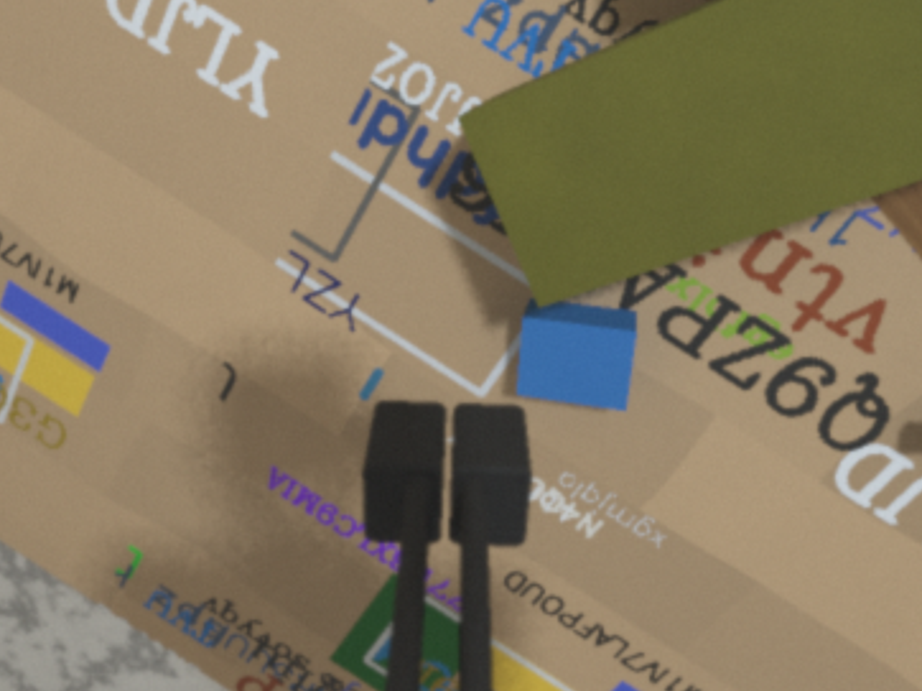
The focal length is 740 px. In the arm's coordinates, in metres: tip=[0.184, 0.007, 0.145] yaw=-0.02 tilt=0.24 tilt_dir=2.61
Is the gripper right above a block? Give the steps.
Block: at (576, 353)
Where the gripper would land: (543, 222)
Gap right in the image ≈ 0.015 m
Gap up in the image ≈ -0.035 m
Image right, in the arm's axes = (cos(yaw), sin(yaw)) = (cos(-0.02), sin(-0.02)) = (1.000, -0.020)
Image up, in the arm's axes = (-sin(yaw), cos(yaw)) = (0.020, 1.000)
Move = gap right · image right + gap up · image up = 0.015 · (1.000, -0.020) + (-0.035) · (0.020, 1.000) = (0.014, -0.035) m
Target = tip + move = (0.184, 0.007) + (0.014, -0.035) = (0.198, -0.028) m
Distance to move = √(0.014² + (-0.035)²) = 0.038 m
Lined up (within 0.02 m)? 0.038 ≥ 0.02, so no
